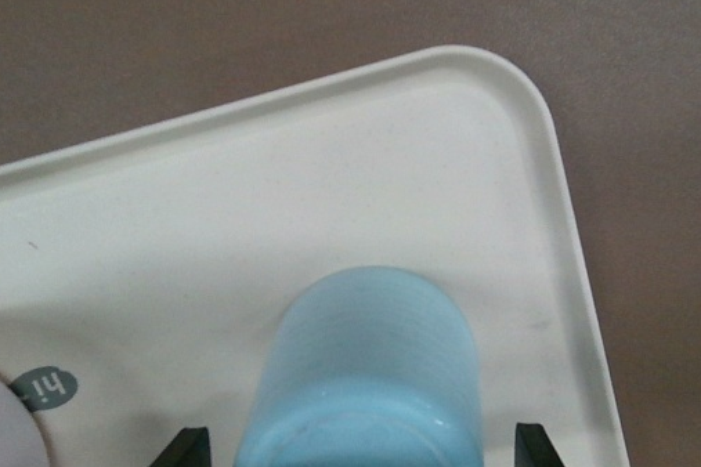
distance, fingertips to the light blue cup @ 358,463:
0.054 m.
